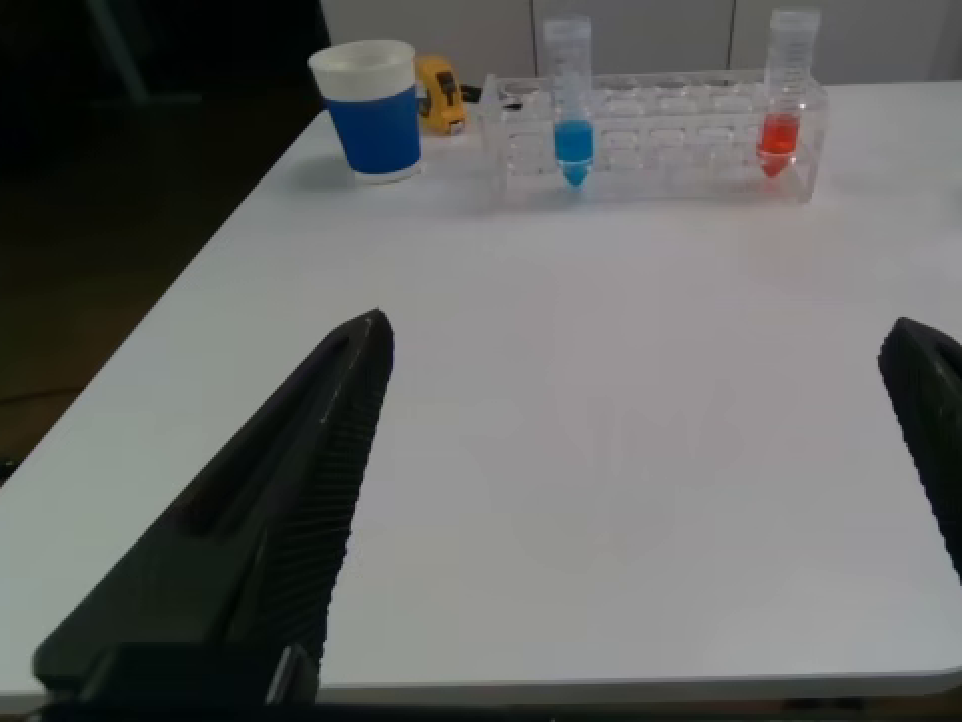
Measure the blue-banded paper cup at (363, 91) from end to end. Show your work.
Actual span ≈ 10.6 cm
Endpoints: (360, 43), (369, 181)
Apparent span = √((369 − 360)² + (181 − 43)²) = 138 px
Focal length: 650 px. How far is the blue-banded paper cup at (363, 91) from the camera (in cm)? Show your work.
Distance from the camera = focal length × actual span ÷ apparent span = 650 × 10.6 ÷ 138 = 49.9 cm
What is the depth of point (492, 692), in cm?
21.7
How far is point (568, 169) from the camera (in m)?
0.460
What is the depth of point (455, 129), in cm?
59.2
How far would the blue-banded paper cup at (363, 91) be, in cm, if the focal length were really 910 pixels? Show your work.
Distance from the camera = focal length × actual span ÷ apparent span = 910 × 10.6 ÷ 138 = 69.9 cm
